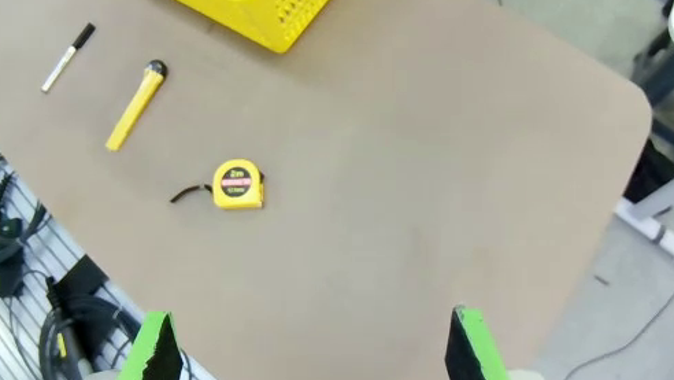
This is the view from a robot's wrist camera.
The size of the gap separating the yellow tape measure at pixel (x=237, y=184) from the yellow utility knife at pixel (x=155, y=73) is 13 cm.
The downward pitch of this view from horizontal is 72 degrees.
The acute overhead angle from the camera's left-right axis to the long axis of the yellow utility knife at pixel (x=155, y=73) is 61 degrees.
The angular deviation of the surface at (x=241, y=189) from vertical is 88 degrees.
